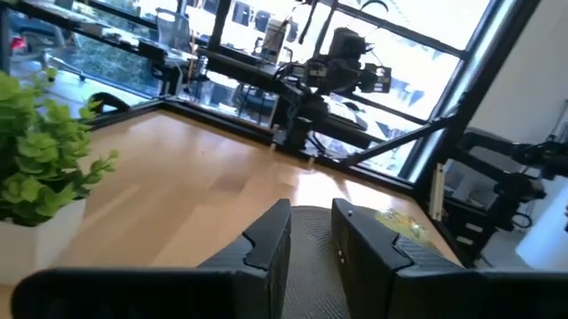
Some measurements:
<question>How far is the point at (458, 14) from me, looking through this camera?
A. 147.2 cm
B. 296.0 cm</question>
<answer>B. 296.0 cm</answer>
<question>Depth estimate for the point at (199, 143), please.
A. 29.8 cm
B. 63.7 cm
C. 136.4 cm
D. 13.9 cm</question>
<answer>B. 63.7 cm</answer>
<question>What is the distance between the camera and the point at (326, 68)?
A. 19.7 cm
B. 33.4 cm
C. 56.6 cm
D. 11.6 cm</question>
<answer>C. 56.6 cm</answer>
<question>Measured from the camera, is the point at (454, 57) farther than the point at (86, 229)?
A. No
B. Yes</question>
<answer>B. Yes</answer>
